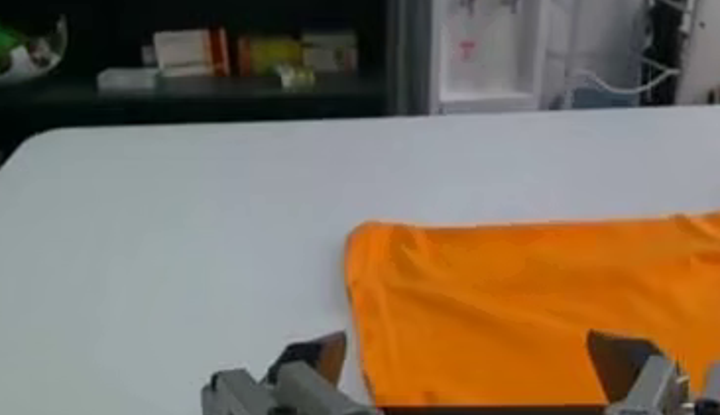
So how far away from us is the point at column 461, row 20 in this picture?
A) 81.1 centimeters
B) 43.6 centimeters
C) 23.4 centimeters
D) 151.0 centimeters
D
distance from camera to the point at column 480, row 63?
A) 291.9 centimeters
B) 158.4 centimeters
B
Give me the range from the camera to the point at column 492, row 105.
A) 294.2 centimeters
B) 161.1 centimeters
B
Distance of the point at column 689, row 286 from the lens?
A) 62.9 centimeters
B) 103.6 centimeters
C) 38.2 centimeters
C
